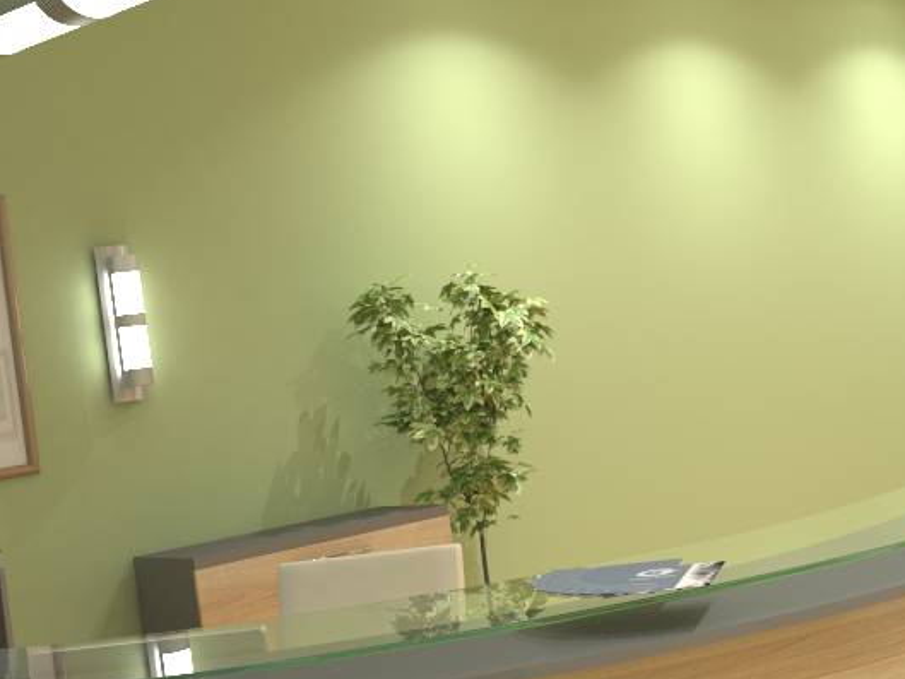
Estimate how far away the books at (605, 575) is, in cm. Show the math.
Edge pixels: (532, 586), (678, 572)
True span ≈ 21.9 cm
Span in pixels = √((678 − 532)² + (586 − 572)²) = 147 px
Focal length ≈ 1520 px
Depth = focal length × true span / span in pixels = 1520 × 21.9 / 147 = 226.4 cm
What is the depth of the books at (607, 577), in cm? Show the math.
Edge pixels: (533, 587), (680, 574)
True span ≈ 22.4 cm
Span in pixels = √((680 − 533)² + (587 − 574)²) = 148 px
Depth = focal length × true span / span in pixels = 1520 × 22.4 / 148 = 230.1 cm
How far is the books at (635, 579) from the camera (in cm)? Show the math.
Edge pixels: (589, 579), (683, 570)
True span ≈ 13.8 cm
Span in pixels = √((683 − 589)² + (579 − 570)²) = 94 px
Depth = focal length × true span / span in pixels = 1520 × 13.8 / 94 = 223.1 cm
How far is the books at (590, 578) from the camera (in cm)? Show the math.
Edge pixels: (533, 586), (654, 577)
True span ≈ 17.8 cm
Span in pixels = √((654 − 533)² + (586 − 577)²) = 121 px
Depth = focal length × true span / span in pixels = 1520 × 17.8 / 121 = 223.6 cm
